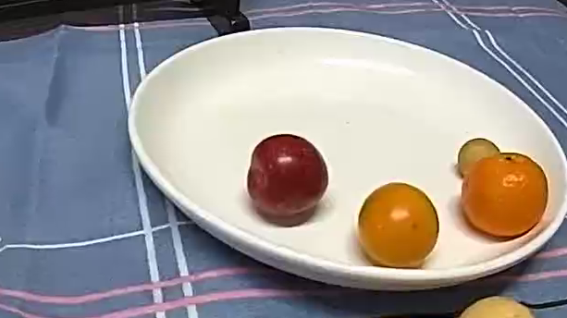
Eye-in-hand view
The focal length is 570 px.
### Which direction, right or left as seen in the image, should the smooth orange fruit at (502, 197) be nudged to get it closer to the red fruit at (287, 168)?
Left

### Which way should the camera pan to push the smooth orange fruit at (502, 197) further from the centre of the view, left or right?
Left

